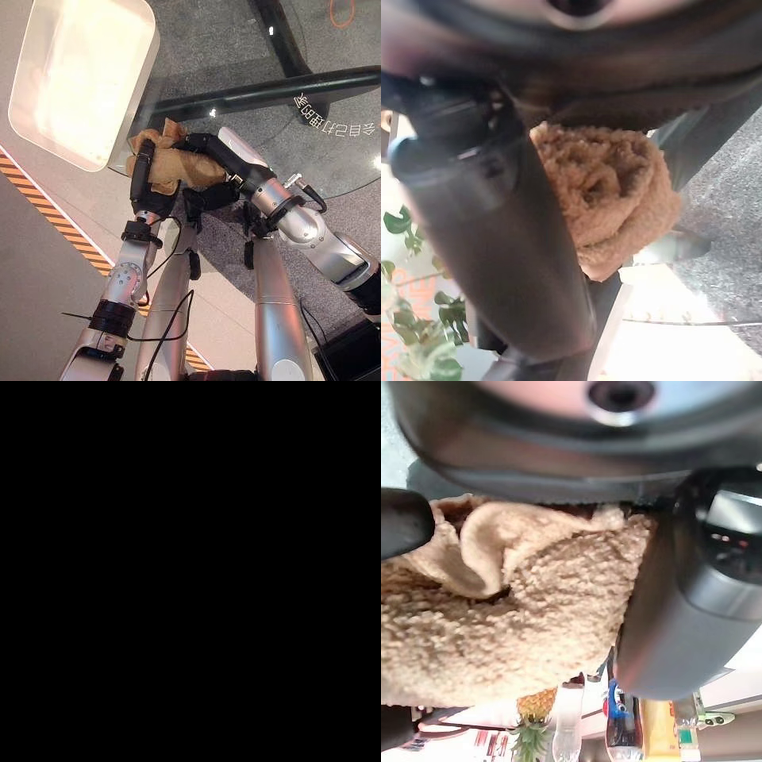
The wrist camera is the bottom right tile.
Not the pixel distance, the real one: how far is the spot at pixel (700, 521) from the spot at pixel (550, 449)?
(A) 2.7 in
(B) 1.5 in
(B) 1.5 in
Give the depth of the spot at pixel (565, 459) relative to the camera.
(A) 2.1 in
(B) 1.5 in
(A) 2.1 in
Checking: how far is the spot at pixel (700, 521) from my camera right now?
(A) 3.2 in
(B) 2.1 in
(B) 2.1 in
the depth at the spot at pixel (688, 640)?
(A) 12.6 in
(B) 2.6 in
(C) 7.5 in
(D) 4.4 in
(B) 2.6 in
